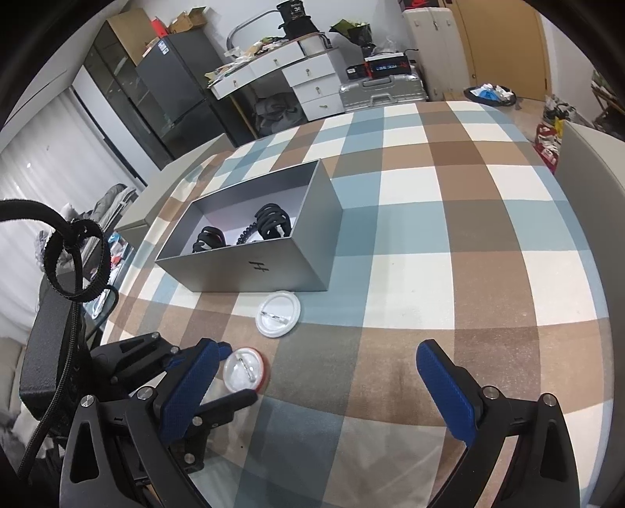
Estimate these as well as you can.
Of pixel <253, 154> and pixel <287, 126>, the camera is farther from pixel <287, 126>.
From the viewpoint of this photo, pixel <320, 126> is 0.416 m away.
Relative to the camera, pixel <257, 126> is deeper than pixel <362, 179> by 1.456 m.
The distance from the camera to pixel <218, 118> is 1.531 m.
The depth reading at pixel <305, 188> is 0.222 m.
